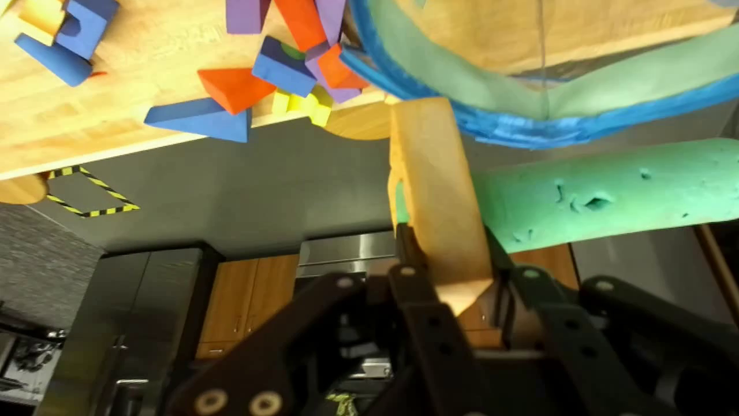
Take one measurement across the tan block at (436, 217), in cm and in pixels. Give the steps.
Physical size ~ 8.7 cm
Edges: (407, 102), (460, 313)
Apparent size = sqrt((460 - 407)**2 + (313 - 102)**2) = 218 px
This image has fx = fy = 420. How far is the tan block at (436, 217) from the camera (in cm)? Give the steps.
Distance = focal length * physical size / apparent size = 420 * 8.7 / 218 = 16.8 cm
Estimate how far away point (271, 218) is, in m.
2.61
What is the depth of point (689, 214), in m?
0.18
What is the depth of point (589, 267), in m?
2.15
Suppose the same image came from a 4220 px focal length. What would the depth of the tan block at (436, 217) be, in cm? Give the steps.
Distance = focal length * physical size / apparent size = 4220 * 8.7 / 218 = 168.4 cm
